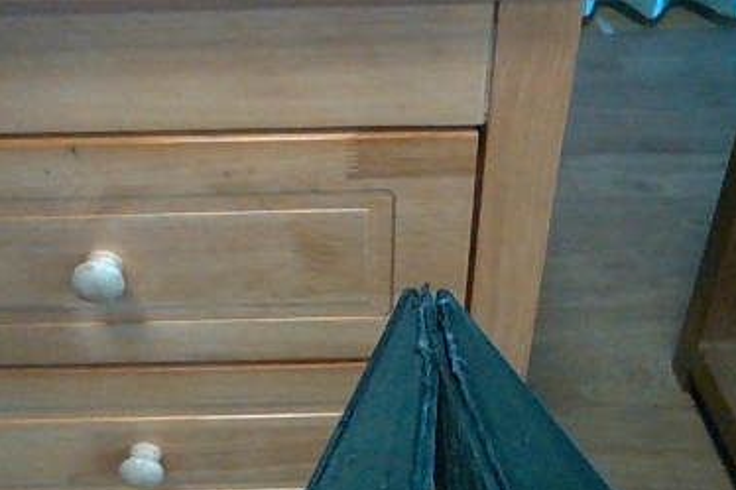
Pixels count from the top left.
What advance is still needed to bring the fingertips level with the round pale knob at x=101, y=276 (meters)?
About 0.217 meters.

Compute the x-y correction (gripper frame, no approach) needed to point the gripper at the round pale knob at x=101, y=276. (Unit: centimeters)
12.6 centimeters left; 18.0 centimeters down.

